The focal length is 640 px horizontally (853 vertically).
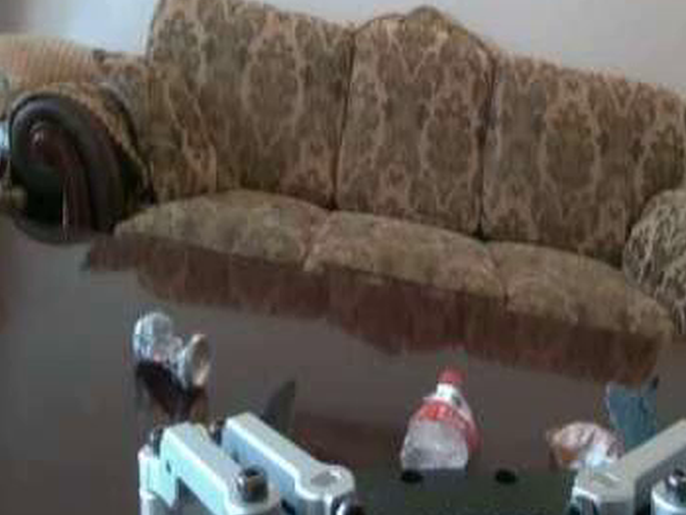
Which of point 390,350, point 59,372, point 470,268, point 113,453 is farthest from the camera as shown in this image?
point 470,268

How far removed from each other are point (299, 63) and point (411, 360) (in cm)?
147.7

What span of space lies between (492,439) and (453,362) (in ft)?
0.764

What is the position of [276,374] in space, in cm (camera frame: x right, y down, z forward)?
(-9.6, 12.8, 98.3)

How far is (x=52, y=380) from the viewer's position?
34.67 inches

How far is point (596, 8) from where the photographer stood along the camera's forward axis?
8.220ft

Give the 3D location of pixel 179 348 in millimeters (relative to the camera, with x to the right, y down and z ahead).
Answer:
(-222, 93, 926)

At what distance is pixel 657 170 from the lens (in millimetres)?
2256

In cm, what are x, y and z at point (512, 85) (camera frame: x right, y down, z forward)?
(63.9, -48.6, 232.7)

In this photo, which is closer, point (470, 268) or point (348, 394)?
point (348, 394)

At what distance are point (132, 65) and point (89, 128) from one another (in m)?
0.218

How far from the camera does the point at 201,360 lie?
89.6 centimetres

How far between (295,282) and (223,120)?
1149 millimetres

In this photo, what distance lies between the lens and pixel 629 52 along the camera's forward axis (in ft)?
8.257

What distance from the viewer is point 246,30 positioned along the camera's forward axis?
238.9 centimetres

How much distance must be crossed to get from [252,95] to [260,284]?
3.879 feet

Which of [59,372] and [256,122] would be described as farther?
[256,122]

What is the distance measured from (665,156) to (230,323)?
182.9cm

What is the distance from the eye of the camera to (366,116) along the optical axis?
2370mm

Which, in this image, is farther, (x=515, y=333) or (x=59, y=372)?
(x=515, y=333)

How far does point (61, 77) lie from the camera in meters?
2.269

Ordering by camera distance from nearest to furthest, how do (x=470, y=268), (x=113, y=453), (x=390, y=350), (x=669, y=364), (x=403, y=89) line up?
(x=113, y=453) → (x=390, y=350) → (x=669, y=364) → (x=470, y=268) → (x=403, y=89)

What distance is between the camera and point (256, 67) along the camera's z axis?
7.801 ft
